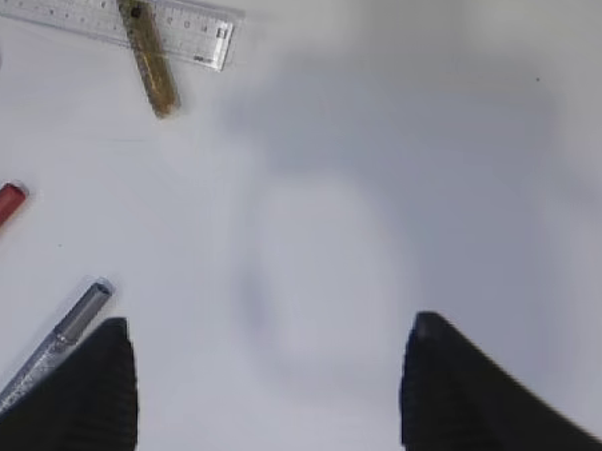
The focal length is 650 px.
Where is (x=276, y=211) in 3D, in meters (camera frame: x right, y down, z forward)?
(-0.013, -0.007, 0.343)

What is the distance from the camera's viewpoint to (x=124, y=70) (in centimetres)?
35.2

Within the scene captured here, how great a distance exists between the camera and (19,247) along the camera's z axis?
1.168 ft

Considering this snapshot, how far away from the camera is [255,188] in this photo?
13.55 inches

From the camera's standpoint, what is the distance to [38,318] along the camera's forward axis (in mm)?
354

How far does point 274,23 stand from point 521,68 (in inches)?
5.06

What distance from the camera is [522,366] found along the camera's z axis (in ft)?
1.08

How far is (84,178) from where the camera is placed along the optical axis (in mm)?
353

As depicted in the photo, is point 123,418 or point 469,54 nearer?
point 123,418

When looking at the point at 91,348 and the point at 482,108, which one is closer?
the point at 91,348

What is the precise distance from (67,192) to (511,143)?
23.5 cm

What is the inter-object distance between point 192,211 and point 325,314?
8.8 centimetres

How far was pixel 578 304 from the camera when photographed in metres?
0.33

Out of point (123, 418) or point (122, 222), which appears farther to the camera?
point (122, 222)

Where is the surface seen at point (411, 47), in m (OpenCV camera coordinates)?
(0.057, -0.092, 0.338)

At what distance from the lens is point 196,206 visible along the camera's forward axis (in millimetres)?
347

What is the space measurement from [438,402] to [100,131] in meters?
0.29

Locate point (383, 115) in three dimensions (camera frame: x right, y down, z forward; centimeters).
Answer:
(4.3, -5.7, 33.9)

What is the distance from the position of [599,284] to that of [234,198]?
0.18 meters

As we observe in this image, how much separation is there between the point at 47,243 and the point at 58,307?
35mm

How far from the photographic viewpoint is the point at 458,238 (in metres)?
0.33
